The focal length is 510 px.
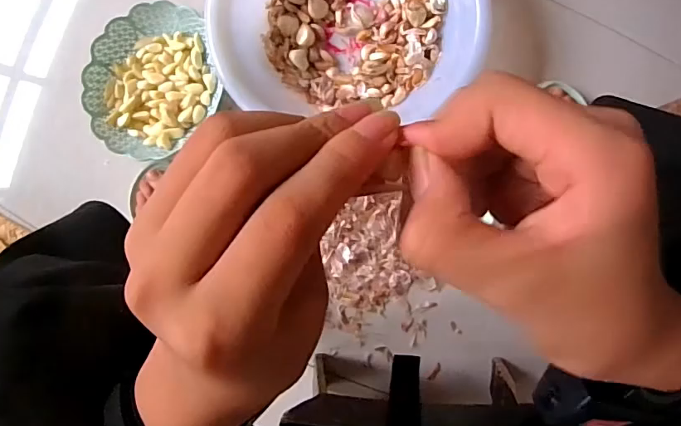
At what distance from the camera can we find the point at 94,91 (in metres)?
0.626

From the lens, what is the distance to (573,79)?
62.5cm

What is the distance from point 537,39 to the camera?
634mm

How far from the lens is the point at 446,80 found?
584mm

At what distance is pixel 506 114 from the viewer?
12.1 cm

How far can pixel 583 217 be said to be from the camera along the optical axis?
11.3cm

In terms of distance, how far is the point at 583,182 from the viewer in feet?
0.364

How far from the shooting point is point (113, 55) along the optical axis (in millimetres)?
638
